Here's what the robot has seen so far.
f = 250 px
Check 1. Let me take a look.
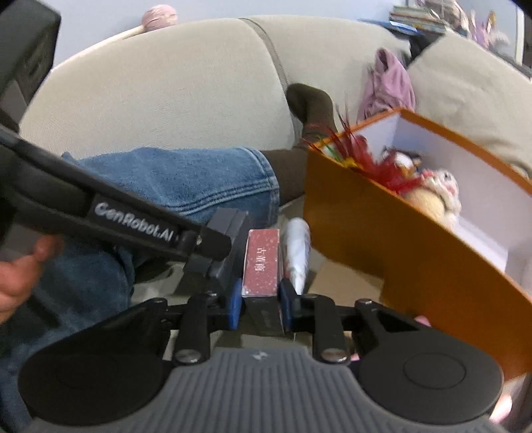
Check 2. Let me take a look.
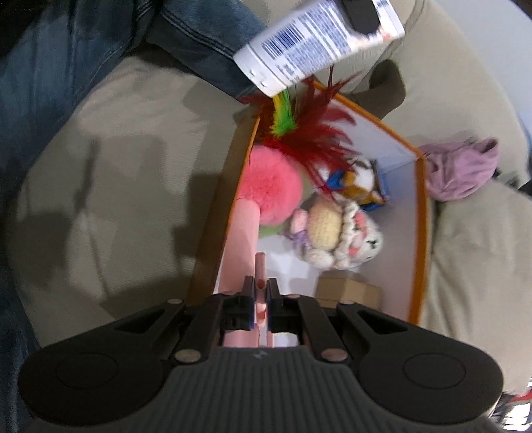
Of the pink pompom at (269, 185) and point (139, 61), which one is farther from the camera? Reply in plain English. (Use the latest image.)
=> For point (139, 61) versus the pink pompom at (269, 185), the deeper object is point (139, 61).
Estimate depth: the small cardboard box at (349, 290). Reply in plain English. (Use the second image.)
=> The z-distance from the camera to the small cardboard box at (349, 290) is 0.247 metres.
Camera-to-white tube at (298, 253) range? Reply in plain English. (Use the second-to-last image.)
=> In camera coordinates, the white tube at (298, 253) has a depth of 0.226 metres.
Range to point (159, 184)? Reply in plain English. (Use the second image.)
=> Along the camera's viewing axis, point (159, 184) is 0.254 metres out.
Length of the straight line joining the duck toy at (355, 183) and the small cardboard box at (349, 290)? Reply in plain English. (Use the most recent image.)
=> The duck toy at (355, 183) and the small cardboard box at (349, 290) are 0.120 metres apart.
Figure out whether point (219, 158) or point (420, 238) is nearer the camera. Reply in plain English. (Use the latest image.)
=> Comparing point (420, 238) with point (219, 158), the nearer to the camera is point (420, 238).
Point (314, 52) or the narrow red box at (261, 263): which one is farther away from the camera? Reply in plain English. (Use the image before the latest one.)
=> Of point (314, 52) and the narrow red box at (261, 263), the one farther from the camera is point (314, 52).
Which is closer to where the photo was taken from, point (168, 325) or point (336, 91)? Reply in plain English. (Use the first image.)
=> Of point (336, 91) and point (168, 325), the one nearer the lens is point (168, 325).
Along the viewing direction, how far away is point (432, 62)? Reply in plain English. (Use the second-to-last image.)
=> The scene depth at point (432, 62) is 0.415 metres.
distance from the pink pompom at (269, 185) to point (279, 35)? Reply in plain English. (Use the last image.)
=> A straight line from the pink pompom at (269, 185) to point (279, 35) would be 0.131 metres long.
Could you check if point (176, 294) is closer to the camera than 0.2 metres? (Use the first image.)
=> No.
